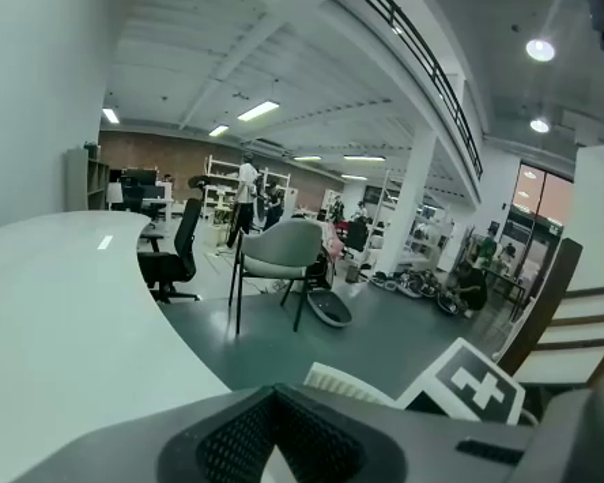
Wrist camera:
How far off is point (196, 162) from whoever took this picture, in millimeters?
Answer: 5034 millimeters.
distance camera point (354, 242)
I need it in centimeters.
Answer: 465.9 centimeters.
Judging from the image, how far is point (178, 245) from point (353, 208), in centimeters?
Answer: 488.2 centimeters.
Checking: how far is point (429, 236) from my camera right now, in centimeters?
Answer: 493.0 centimeters.
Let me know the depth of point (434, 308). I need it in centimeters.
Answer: 274.7 centimeters.
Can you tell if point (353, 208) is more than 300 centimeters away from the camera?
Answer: Yes.
